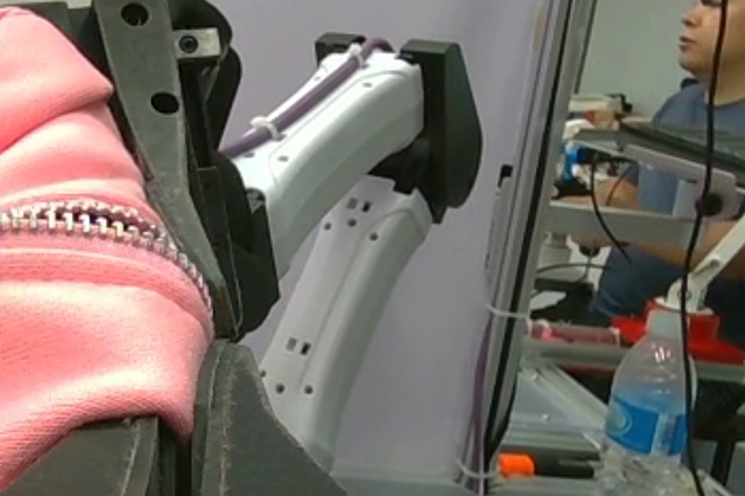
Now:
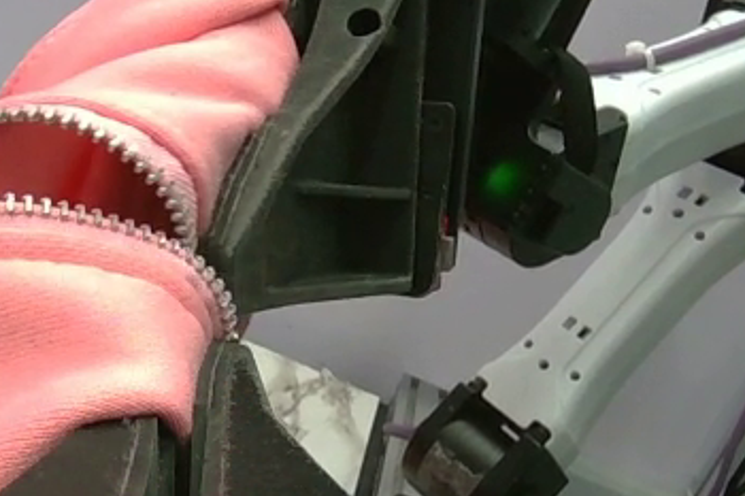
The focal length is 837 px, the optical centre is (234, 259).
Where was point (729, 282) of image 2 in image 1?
[429, 267]
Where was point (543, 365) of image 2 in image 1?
[280, 388]
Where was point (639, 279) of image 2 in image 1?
[337, 287]
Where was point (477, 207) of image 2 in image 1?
hidden
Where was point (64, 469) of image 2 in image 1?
on the gripper
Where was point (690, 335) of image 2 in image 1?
[414, 322]
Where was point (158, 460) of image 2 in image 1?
on the gripper
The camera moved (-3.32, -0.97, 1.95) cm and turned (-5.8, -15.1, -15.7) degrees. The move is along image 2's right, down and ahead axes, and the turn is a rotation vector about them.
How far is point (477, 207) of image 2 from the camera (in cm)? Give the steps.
Same point in image 1: hidden, so can't triangulate
Estimated depth ≈ 32.3 cm
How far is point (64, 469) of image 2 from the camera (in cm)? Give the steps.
Same point in image 1: it moves with the camera, so can't triangulate
Estimated depth ≈ 8.8 cm
